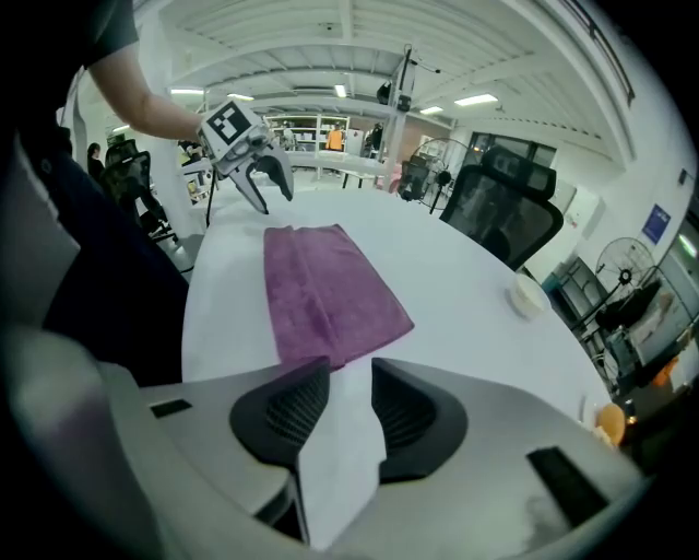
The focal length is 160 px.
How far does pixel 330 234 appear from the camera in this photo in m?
0.35

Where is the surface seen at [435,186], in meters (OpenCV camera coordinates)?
(1.840, -1.896, 3.083)

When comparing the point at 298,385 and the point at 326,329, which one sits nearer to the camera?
the point at 298,385

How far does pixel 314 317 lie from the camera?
0.662 ft

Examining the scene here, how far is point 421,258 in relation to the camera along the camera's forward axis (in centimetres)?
32.7

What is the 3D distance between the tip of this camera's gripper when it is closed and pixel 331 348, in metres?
0.08

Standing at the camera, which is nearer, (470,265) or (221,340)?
(221,340)

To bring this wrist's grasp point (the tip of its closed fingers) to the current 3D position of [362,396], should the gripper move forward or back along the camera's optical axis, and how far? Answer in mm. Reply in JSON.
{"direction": "forward", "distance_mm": 37}

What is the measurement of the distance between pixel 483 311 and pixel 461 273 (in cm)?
9.5

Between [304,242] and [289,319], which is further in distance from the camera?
[304,242]

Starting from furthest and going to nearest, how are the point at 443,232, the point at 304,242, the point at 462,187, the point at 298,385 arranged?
the point at 462,187 > the point at 443,232 > the point at 304,242 > the point at 298,385

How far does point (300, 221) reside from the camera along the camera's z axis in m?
0.38

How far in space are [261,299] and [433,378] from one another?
22.0cm

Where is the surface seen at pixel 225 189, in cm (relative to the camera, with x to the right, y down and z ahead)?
(-165.8, -112.0, 173.3)

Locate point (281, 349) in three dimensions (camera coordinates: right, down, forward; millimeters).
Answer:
(-77, 85, 167)

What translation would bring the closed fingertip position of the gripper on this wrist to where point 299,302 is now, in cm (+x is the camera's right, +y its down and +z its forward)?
(-6.1, -1.5, 10.9)

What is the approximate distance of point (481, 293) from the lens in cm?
27.3

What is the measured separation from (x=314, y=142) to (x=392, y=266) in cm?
577.5

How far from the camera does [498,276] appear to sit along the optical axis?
0.33 meters

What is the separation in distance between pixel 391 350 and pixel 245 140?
37.2cm

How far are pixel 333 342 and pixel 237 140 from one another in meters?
0.32

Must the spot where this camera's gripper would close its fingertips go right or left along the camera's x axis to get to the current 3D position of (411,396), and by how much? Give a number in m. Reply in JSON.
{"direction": "right", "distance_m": 0.036}

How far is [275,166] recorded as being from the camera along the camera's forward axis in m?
0.26

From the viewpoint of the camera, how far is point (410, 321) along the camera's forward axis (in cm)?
21.5

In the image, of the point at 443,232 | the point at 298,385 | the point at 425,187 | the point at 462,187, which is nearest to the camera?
the point at 298,385

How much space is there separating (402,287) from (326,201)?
37.6 centimetres

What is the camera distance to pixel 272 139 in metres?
0.23
